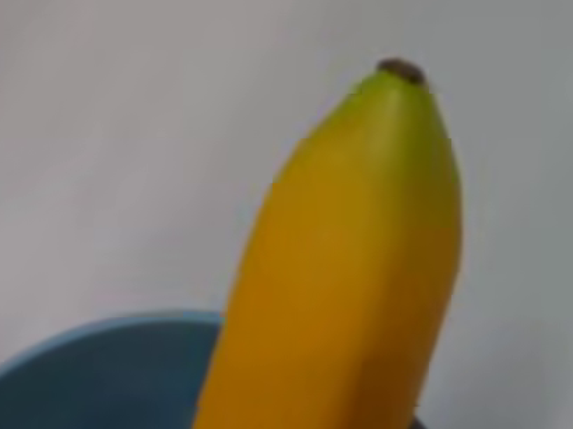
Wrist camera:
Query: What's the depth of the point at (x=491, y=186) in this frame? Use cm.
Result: Close to 30.8cm.
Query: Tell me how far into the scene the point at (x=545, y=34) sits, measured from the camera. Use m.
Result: 0.335m from the camera.
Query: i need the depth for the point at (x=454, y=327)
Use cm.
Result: It's roughly 28.5cm from the lens.
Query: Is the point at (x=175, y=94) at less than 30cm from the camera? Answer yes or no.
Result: No
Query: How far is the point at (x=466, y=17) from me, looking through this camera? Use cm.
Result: That's 35.3cm.
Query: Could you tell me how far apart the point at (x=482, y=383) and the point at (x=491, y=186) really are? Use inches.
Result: Close to 2.9in.
